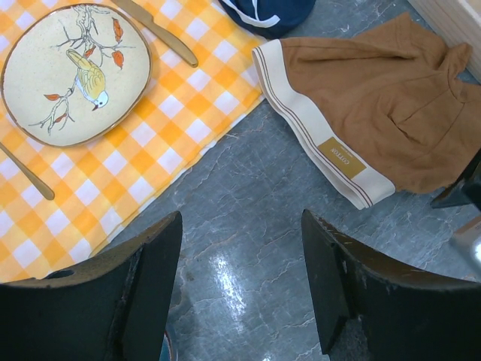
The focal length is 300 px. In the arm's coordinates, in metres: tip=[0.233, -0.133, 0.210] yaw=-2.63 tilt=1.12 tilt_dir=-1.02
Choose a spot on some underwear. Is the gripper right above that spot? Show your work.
Underwear: pixel (391, 128)
Going straight down, the gripper lands at: (258, 239)
Gap right in the image ≈ 0.159 m
Gap up in the image ≈ 0.125 m
Image right, in the arm's axes = (cos(yaw), sin(yaw)) = (cos(-2.63), sin(-2.63)) = (-0.872, -0.490)
Image up, in the arm's axes = (-sin(yaw), cos(yaw)) = (0.490, -0.872)
Move = gap right × image right + gap up × image up = 0.159 × (-0.872, -0.490) + 0.125 × (0.490, -0.872) = (-0.077, -0.187) m
Target = tip + move = (0.233, -0.133) + (-0.077, -0.187) = (0.156, -0.320) m
Length of the move = √((-0.077)² + (-0.187)²) = 0.202 m
Lined up (within 0.02 m)? 0.202 ≥ 0.02, so no
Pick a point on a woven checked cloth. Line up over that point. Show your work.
Woven checked cloth: pixel (143, 173)
Going straight down, the gripper lands at: (258, 239)
Gap right in the image ≈ -0.139 m
Gap up in the image ≈ 0.079 m
Image right, in the arm's axes = (cos(yaw), sin(yaw)) = (cos(-2.63), sin(-2.63)) = (-0.872, -0.490)
Image up, in the arm's axes = (-sin(yaw), cos(yaw)) = (0.490, -0.872)
Move = gap right × image right + gap up × image up = -0.139 × (-0.872, -0.490) + 0.079 × (0.490, -0.872) = (0.160, -0.001) m
Target = tip + move = (0.233, -0.133) + (0.160, -0.001) = (0.393, -0.134) m
Length of the move = √(0.160² + (-0.001)²) = 0.160 m
Already lined up (within 0.02 m)? 0.160 ≥ 0.02, so no
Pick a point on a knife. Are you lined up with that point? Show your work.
Knife: pixel (154, 31)
Going straight down, the gripper lands at: (258, 239)
Gap right in the image ≈ -0.138 m
Gap up in the image ≈ 0.278 m
Image right, in the arm's axes = (cos(yaw), sin(yaw)) = (cos(-2.63), sin(-2.63)) = (-0.872, -0.490)
Image up, in the arm's axes = (-sin(yaw), cos(yaw)) = (0.490, -0.872)
Move = gap right × image right + gap up × image up = -0.138 × (-0.872, -0.490) + 0.278 × (0.490, -0.872) = (0.257, -0.175) m
Target = tip + move = (0.233, -0.133) + (0.257, -0.175) = (0.490, -0.308) m
Length of the move = √(0.257² + (-0.175)²) = 0.311 m
Lined up (within 0.02 m)? 0.311 ≥ 0.02, so no
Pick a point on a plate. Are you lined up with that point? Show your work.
Plate: pixel (76, 71)
Going straight down, the gripper lands at: (258, 239)
Gap right in the image ≈ -0.240 m
Gap up in the image ≈ 0.220 m
Image right, in the arm's axes = (cos(yaw), sin(yaw)) = (cos(-2.63), sin(-2.63)) = (-0.872, -0.490)
Image up, in the arm's axes = (-sin(yaw), cos(yaw)) = (0.490, -0.872)
Move = gap right × image right + gap up × image up = -0.240 × (-0.872, -0.490) + 0.220 × (0.490, -0.872) = (0.317, -0.074) m
Target = tip + move = (0.233, -0.133) + (0.317, -0.074) = (0.550, -0.207) m
Length of the move = √(0.317² + (-0.074)²) = 0.326 m
Lined up (within 0.02 m)? 0.326 ≥ 0.02, so no
